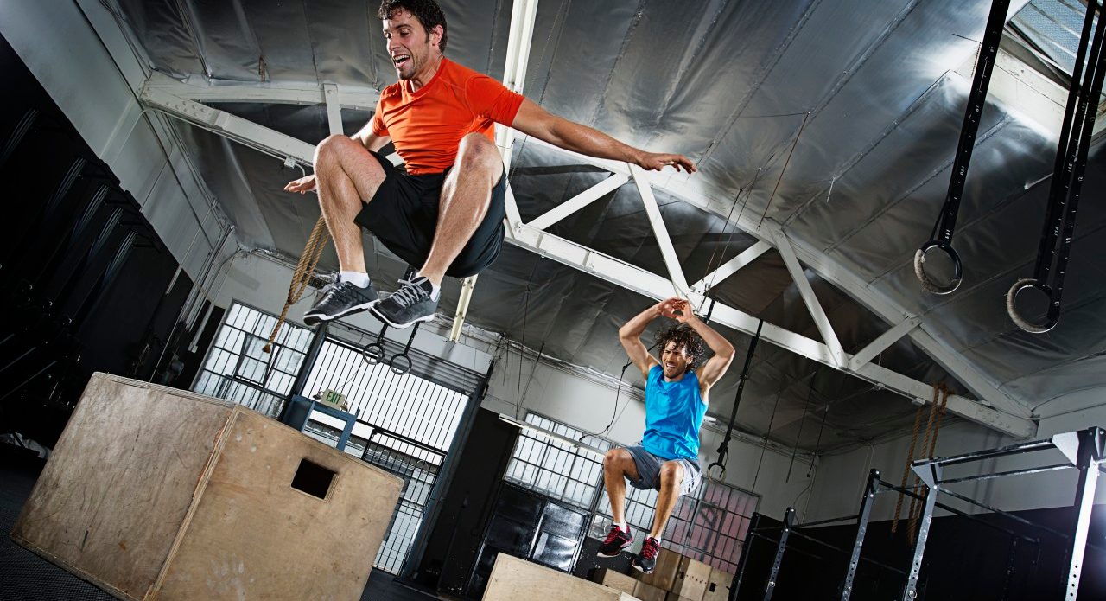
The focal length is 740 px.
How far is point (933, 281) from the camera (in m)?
3.273
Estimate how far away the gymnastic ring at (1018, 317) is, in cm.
333.0
